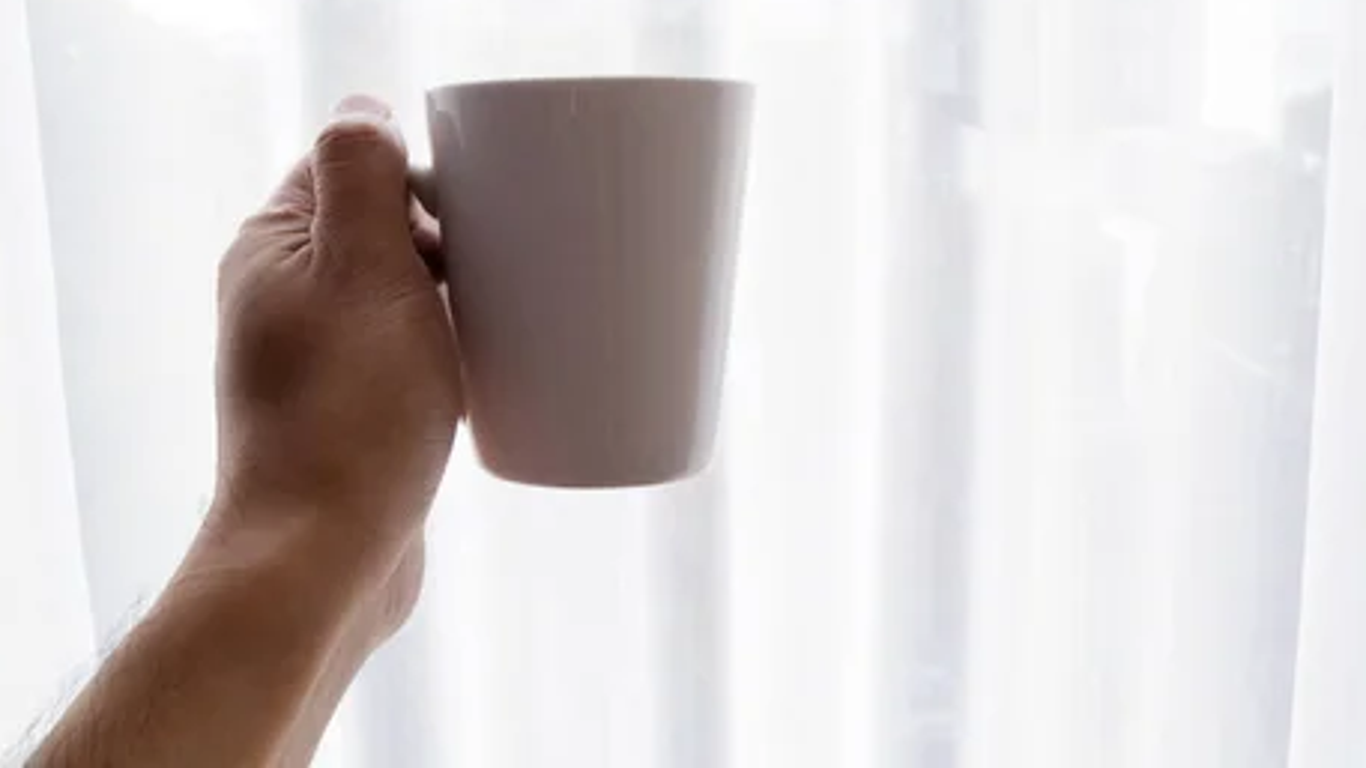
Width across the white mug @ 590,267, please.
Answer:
7.6 centimeters
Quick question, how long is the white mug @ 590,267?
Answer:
10.7 centimeters
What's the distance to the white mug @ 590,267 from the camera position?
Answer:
41.9 centimeters
